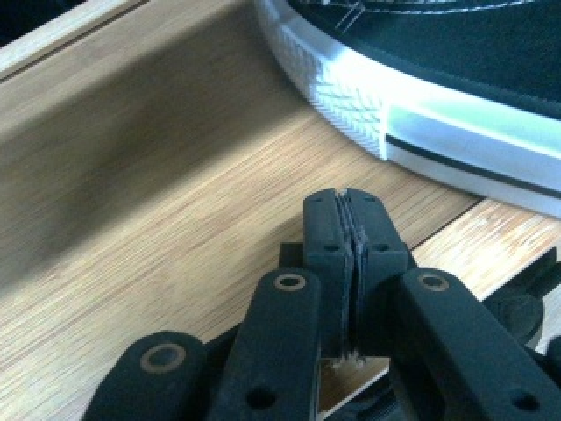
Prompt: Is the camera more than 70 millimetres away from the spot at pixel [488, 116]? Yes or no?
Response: yes

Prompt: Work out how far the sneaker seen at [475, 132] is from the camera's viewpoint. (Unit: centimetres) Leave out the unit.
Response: 9.9

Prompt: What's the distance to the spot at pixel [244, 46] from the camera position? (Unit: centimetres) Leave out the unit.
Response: 17.0

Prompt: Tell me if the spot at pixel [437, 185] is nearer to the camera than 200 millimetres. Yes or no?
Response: yes

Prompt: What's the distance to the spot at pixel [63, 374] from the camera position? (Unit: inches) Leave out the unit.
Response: 4.6

